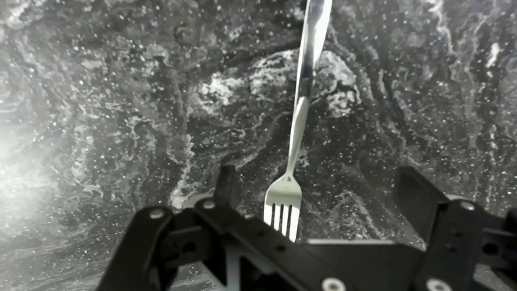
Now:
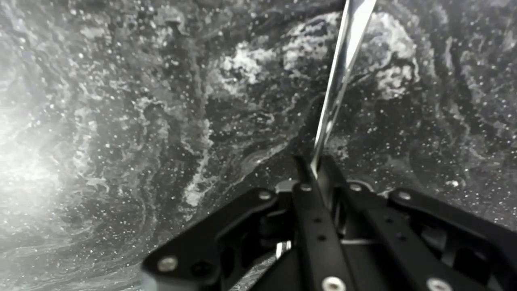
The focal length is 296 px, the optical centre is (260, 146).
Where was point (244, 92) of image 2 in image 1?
[219, 112]
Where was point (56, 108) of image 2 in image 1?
[58, 126]
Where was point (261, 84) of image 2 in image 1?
[233, 105]
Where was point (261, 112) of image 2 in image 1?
[234, 128]
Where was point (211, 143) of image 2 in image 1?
[193, 154]
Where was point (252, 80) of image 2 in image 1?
[225, 102]
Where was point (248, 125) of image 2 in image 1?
[224, 138]
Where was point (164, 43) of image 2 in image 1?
[152, 73]
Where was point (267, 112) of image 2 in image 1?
[239, 128]
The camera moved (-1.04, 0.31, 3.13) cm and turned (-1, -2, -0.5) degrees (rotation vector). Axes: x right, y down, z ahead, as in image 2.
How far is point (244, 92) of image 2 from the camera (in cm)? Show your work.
Same point in image 1: (219, 112)
Lens distortion: small
Corrected for the turn = (219, 112) rotated by (1, 2, 0.5) degrees = (230, 107)
Disparity in y = 107 − 92 = 15 px
Pixels from centre = 107 − 146 = -39 px
Depth = (focal length × move down − pixels from centre × move ahead) / disparity = (296 × 0.31 − (-39) × 3.13) / 15 = (91.76 − (-122.07)) / 15 = 213.83 / 15 = 14.3 cm
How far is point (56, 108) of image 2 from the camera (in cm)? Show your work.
Same point in image 1: (58, 126)
Lens distortion: small
Corrected for the turn = (58, 126) rotated by (1, 2, 0.5) degrees = (73, 120)
Disparity in x = 73 − 56 = 17 px
Pixels from centre = 73 − 260 = -187 px
Depth = (focal length × move right − pixels from centre × move ahead) / disparity = (296 × (-1.04) − (-187) × 3.13) / 17 = (-307.84 − (-585.31)) / 17 = 277.47 / 17 = 16.3 cm
